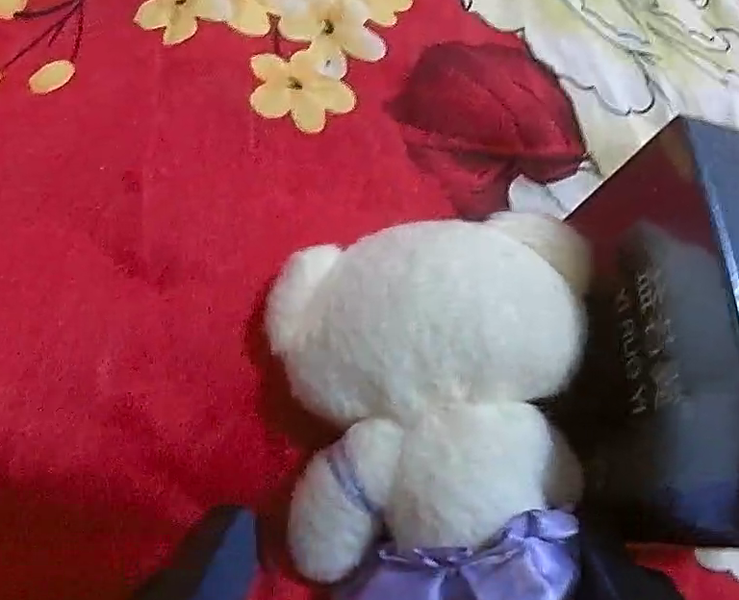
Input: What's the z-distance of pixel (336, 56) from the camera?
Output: 14 centimeters.
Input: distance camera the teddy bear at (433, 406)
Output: 9 centimeters.
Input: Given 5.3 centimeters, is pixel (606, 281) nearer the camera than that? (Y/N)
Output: N.
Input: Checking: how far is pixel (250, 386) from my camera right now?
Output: 11 centimeters.
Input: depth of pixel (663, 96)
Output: 16 centimeters.
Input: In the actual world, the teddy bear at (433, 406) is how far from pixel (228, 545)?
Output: 4 centimeters.
